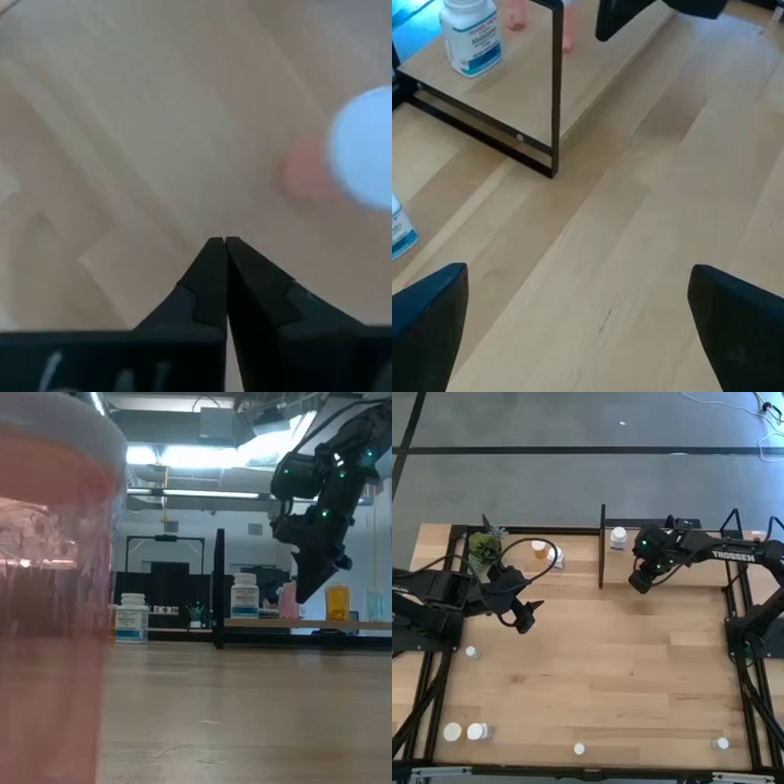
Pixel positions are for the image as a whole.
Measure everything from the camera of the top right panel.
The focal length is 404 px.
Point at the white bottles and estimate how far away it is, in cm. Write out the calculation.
Pixel: (472, 32)
Endpoints: (443, 35), (498, 28)
Size in the image = √((498 - 443)² + (35 - 28)²) = 55 px
Real size ≈ 5.4 cm
Distance from the camera = focal length · real size / size in the image = 404 · 5.4 / 55 = 39.7 cm
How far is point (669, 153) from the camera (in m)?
0.418
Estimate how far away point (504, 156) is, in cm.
41.8
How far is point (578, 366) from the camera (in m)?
0.310
